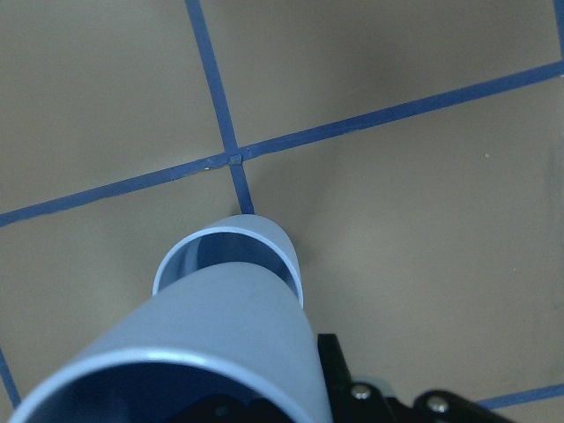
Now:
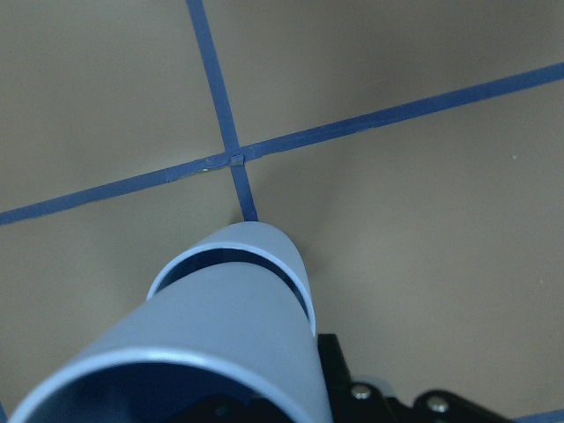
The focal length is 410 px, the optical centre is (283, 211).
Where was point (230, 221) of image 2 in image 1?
[229, 214]
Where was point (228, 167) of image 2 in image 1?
[228, 166]
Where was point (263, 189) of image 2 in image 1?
[260, 186]
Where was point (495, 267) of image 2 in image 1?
[474, 257]
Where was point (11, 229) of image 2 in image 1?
[26, 224]
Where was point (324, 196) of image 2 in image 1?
[316, 192]
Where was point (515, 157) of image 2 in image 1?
[490, 155]
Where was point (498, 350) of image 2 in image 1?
[478, 334]
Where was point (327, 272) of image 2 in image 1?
[319, 263]
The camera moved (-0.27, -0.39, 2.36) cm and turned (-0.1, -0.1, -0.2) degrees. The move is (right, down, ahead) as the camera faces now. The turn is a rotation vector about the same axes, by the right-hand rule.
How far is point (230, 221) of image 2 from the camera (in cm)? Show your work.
Match in image 1: (229, 214)
Lens distortion: small
With the camera's turn undone = (229, 214) rotated by (0.1, 0.1, 0.2) degrees = (230, 213)
Shift in y = 213 − 221 = -8 px, too small to triangulate
Depth by eye ≈ 28.4 cm
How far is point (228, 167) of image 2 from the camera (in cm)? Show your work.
Match in image 1: (228, 166)
Lens distortion: small
With the camera's turn undone = (228, 166) rotated by (0.1, 0.1, 0.2) degrees = (229, 165)
Shift in y = 165 − 167 = -2 px, too small to triangulate
Depth by eye ≈ 27.8 cm
